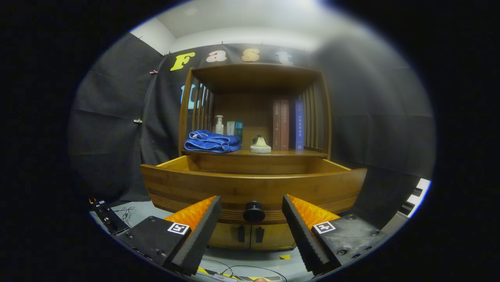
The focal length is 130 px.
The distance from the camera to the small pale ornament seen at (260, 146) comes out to 17.5 inches.
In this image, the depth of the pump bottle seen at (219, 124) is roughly 25.4 inches.
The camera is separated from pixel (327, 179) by 8.1 inches.
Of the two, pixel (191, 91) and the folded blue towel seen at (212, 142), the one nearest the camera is the folded blue towel seen at (212, 142).
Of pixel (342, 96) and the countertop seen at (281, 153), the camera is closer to the countertop seen at (281, 153).
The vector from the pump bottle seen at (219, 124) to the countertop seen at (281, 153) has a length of 14.8 inches.
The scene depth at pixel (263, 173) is 21.3 inches.
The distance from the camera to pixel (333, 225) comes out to 2.3 inches.
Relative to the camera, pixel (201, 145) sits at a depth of 16.5 inches.
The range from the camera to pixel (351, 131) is 29.7 inches.
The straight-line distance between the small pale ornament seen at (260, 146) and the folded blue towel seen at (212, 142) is 6.4 inches.
